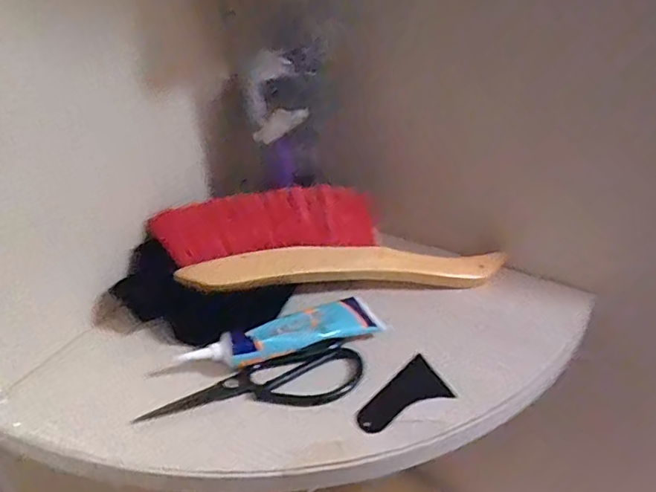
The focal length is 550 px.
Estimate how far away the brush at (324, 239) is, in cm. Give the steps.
Edge pixels: (170, 257), (502, 253)
Actual size across the line of sight ≈ 35.7 cm
Size in the image = √((502 - 170)² + (257 - 253)²) = 332 px
Depth = focal length × actual size / size in the image = 550 × 35.7 / 332 = 59.1 cm
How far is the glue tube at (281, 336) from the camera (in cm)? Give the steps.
Edge pixels: (177, 360), (371, 311)
Actual size across the line of sight ≈ 18.1 cm
Size in the image = √((371 - 177)² + (360 - 311)²) = 200 px
Depth = focal length × actual size / size in the image = 550 × 18.1 / 200 = 49.8 cm
